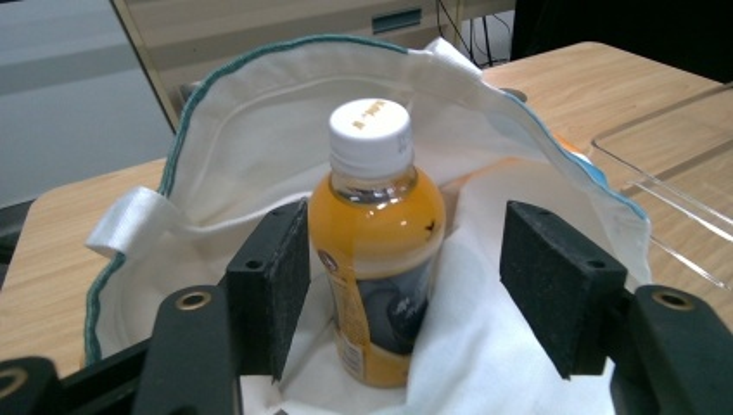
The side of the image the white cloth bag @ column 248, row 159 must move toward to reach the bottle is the right.
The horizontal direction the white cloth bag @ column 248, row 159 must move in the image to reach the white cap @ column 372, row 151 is right.
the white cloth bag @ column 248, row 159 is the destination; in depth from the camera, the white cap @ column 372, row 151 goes farther
